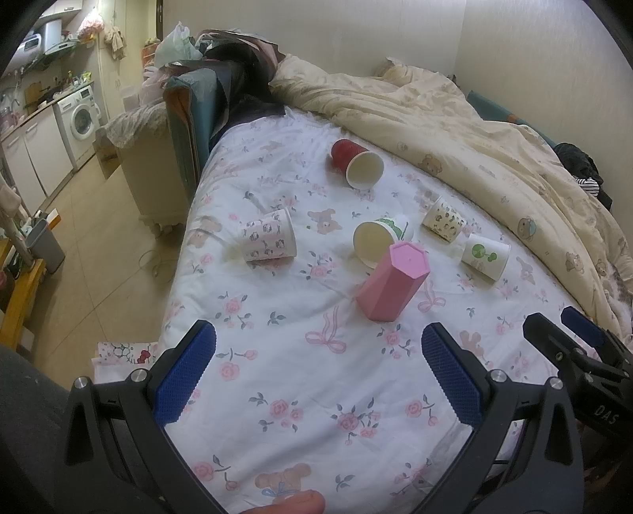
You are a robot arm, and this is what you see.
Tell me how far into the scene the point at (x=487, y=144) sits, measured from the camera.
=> Its depth is about 624 millimeters.
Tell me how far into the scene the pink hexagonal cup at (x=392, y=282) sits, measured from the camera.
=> Its depth is about 249 millimeters.
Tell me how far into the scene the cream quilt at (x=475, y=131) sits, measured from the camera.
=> Its depth is about 732 millimeters.
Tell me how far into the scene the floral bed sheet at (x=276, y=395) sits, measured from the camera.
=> Its depth is about 212 millimeters.
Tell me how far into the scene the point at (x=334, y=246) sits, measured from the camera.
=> Its depth is about 373 millimeters.
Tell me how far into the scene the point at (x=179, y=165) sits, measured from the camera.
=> Its depth is about 495 millimeters.
